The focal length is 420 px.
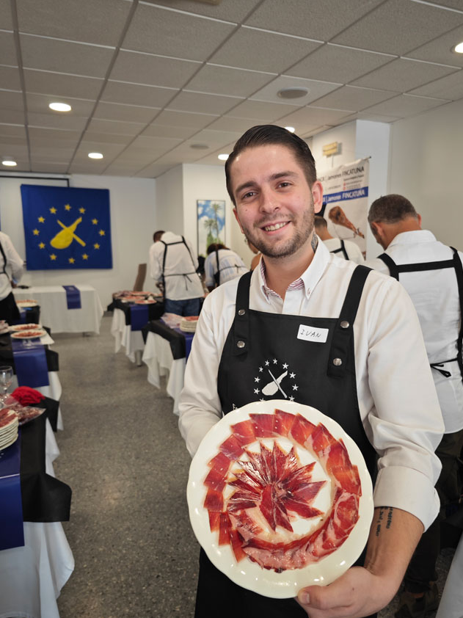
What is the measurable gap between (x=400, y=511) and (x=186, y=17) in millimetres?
2648

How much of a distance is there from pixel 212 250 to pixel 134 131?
175 cm

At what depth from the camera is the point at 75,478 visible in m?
2.61

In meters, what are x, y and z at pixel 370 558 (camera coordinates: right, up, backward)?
(0.23, -0.41, -0.68)

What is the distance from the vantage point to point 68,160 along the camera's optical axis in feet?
22.6

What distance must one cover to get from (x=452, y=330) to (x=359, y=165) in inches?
134

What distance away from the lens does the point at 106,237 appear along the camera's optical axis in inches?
343

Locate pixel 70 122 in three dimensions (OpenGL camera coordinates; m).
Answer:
(-1.77, 2.04, -4.58)

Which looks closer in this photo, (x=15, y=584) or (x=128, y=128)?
(x=15, y=584)

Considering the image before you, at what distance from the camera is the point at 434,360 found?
177 centimetres

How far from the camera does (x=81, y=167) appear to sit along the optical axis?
7607mm

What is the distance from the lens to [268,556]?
27.6 inches

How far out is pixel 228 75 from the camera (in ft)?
10.7

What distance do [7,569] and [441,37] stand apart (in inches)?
140

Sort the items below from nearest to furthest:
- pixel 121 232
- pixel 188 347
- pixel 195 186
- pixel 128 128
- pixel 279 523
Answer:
pixel 279 523
pixel 188 347
pixel 128 128
pixel 195 186
pixel 121 232

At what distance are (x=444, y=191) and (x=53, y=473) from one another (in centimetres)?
410

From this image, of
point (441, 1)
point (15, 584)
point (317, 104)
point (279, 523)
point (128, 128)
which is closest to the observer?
point (279, 523)

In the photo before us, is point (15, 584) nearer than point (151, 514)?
Yes

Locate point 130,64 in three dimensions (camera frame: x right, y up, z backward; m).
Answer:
(-0.73, 1.76, -3.02)

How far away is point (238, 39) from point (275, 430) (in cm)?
268

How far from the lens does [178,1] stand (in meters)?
2.21

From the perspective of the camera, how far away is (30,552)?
1.41m

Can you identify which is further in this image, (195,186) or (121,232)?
(121,232)
